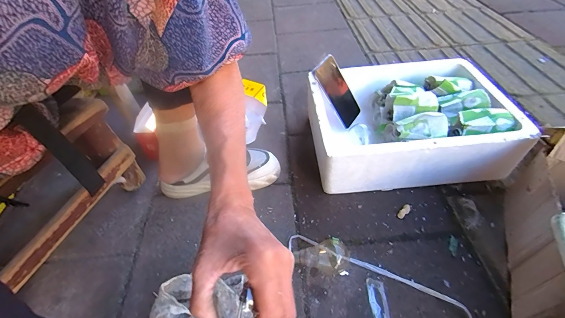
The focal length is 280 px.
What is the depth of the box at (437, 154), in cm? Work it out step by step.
Edges: (313, 141), (539, 127)
Physical size ≈ 50.1 cm
Size in pixels = √((539 − 313)² + (141 − 127)²) = 226 px
Depth = focal length × physical size / size in pixels = 280 × 50.1 / 226 = 62.1 cm
